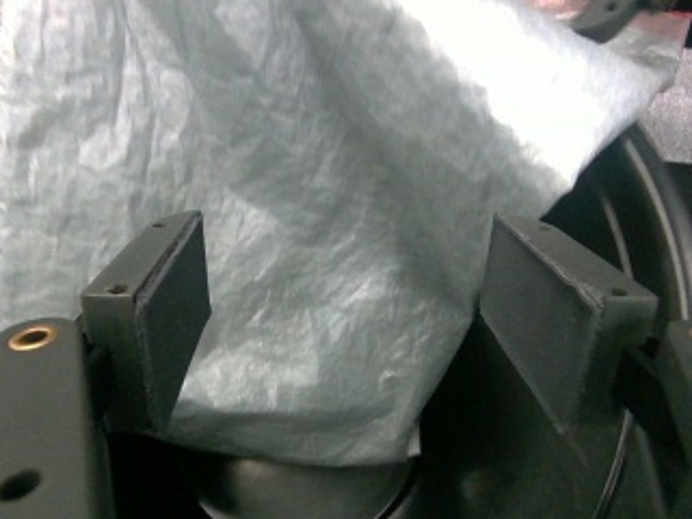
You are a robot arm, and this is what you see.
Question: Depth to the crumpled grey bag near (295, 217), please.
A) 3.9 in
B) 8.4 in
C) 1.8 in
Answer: B

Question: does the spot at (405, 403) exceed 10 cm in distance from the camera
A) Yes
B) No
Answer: A

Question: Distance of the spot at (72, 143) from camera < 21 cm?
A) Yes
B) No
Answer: A

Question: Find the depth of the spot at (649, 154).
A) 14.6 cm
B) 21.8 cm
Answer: A

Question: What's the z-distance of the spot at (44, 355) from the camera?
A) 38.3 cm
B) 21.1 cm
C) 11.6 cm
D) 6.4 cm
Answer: D

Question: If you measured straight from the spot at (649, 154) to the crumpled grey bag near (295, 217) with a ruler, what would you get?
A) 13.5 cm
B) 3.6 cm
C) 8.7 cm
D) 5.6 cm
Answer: A

